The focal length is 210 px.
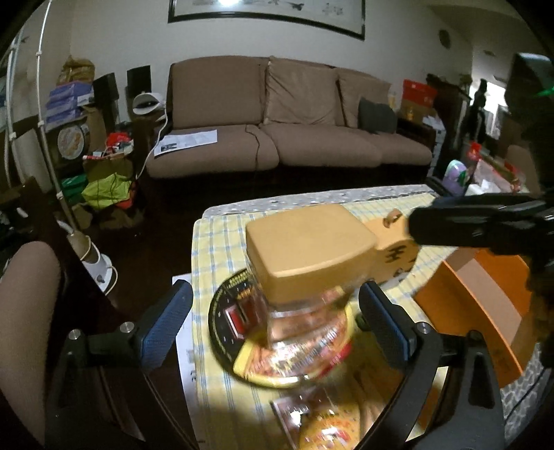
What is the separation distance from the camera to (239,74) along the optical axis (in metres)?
1.154

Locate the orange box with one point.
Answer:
(484, 298)

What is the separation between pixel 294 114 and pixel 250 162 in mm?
622

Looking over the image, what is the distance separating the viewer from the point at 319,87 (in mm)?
1257

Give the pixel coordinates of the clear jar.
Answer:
(304, 263)

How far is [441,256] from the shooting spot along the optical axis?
36.2 centimetres

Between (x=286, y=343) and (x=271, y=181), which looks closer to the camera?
(x=286, y=343)

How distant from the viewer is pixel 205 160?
2.731ft

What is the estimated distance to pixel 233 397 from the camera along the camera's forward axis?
6.88 inches

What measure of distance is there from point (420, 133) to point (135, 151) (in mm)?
1921

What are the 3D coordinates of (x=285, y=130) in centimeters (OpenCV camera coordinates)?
(5.8, -51.8, 111.3)

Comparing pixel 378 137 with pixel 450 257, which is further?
pixel 378 137

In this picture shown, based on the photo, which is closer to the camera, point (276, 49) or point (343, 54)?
point (276, 49)

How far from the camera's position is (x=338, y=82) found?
131.8cm

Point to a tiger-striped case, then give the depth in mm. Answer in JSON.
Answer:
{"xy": [394, 249], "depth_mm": 241}

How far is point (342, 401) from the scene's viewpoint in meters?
0.171

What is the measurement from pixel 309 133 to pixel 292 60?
2.546 feet

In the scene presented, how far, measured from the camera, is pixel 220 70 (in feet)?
3.660

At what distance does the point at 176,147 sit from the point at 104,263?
62.1 cm

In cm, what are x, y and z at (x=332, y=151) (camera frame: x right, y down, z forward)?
(28.2, -35.3, 98.9)
